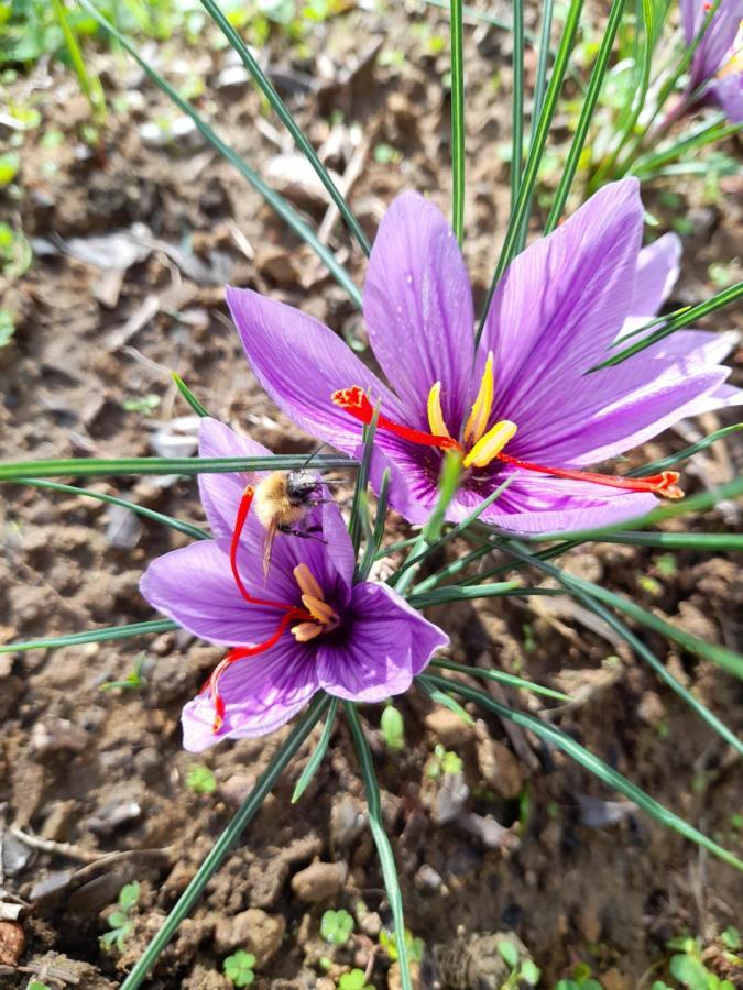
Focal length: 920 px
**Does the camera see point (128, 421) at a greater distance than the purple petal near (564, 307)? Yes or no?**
yes

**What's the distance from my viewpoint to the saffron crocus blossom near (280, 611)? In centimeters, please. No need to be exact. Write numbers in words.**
sixteen centimetres

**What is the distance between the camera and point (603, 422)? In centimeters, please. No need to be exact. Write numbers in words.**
fifteen centimetres

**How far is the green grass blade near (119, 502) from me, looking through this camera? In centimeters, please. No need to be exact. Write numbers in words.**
sixteen centimetres

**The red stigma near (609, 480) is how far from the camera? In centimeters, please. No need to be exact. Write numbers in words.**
fourteen centimetres

